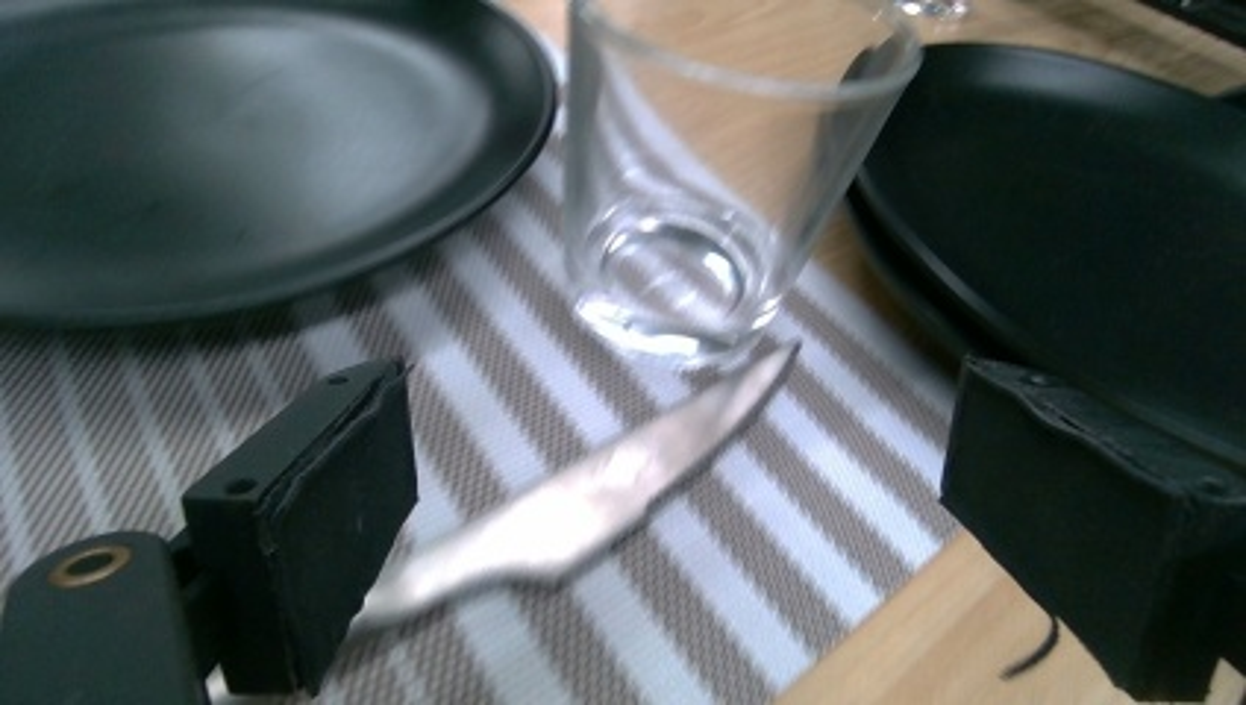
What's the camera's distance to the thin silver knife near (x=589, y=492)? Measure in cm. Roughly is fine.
Roughly 15 cm.

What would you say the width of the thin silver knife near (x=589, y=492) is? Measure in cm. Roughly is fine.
Roughly 2 cm.

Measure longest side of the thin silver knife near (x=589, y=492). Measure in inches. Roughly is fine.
Roughly 4 in.

